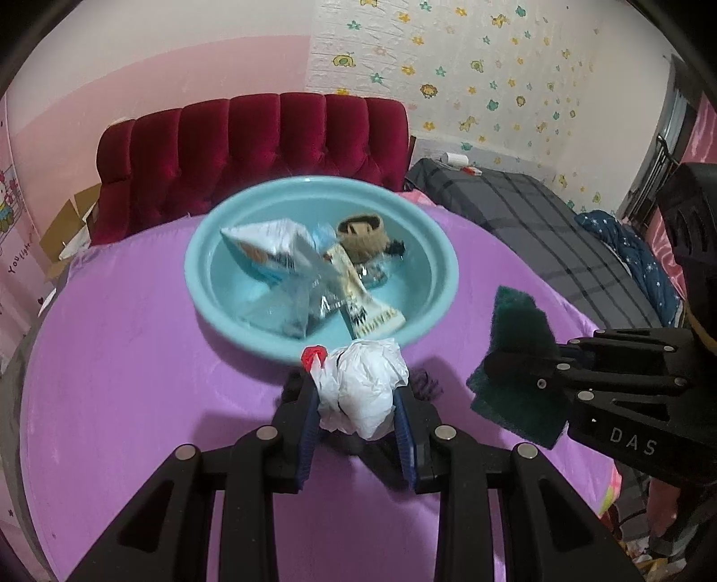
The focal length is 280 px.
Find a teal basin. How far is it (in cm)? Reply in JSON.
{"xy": [444, 287], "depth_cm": 23.3}
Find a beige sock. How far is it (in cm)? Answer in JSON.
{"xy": [363, 235], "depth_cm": 30.9}
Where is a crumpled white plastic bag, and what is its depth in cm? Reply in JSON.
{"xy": [365, 390], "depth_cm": 10.0}
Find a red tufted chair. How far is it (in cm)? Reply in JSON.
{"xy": [251, 143], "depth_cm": 77.8}
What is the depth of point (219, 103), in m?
0.67
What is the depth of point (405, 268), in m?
0.33
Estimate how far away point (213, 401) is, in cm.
22.8
